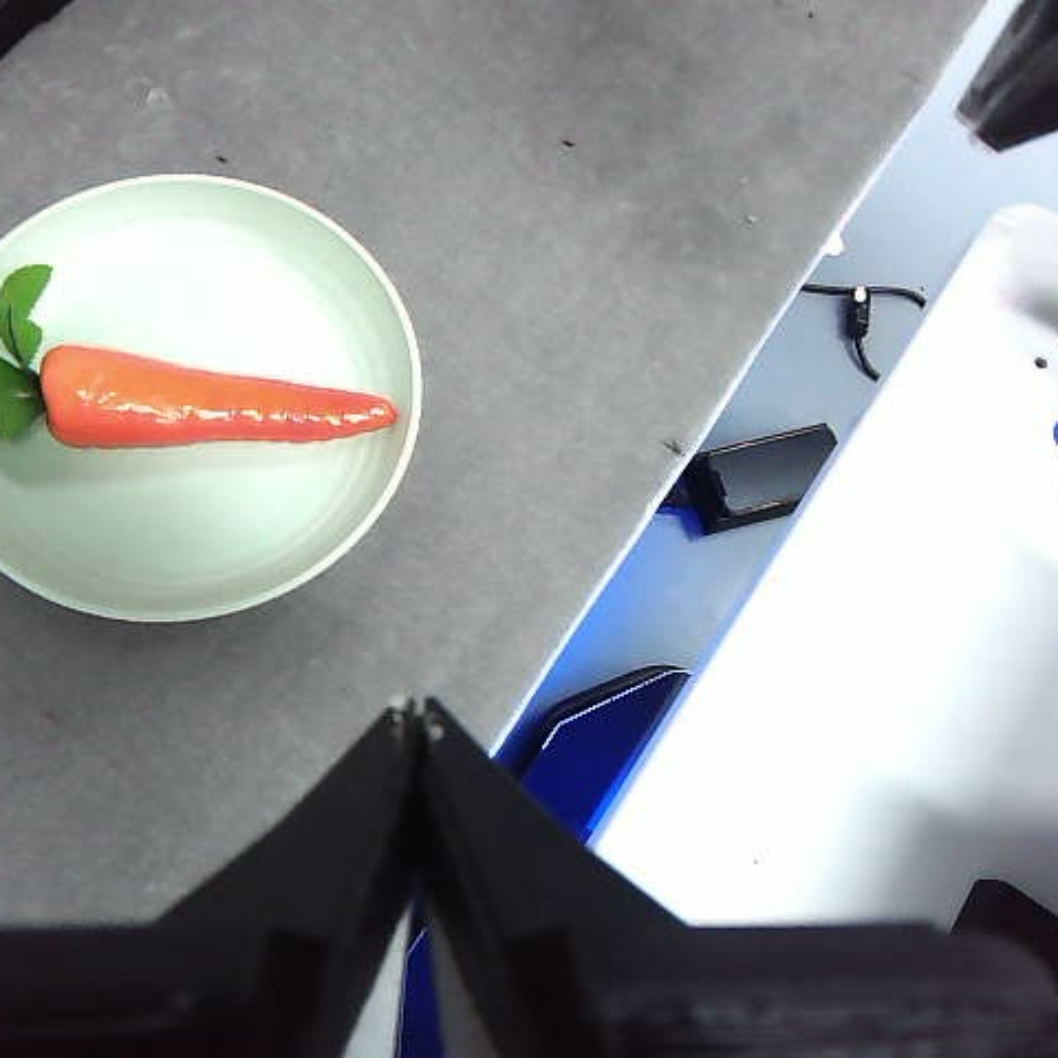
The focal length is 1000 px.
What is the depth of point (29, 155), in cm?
47.0
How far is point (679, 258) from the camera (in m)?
0.473
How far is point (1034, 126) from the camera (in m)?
0.241
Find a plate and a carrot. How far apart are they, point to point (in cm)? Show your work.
Plate: at (212, 532), depth ≈ 41.4 cm
Carrot: at (212, 402), depth ≈ 41.0 cm
Gap across the image ≈ 5.3 cm
Depth gap = 41.4 − 41.0 = 0.4 cm
Total distance = √(gap across the image² + depth gap²) = √(5.3² + 0.4²) = 5.3 cm
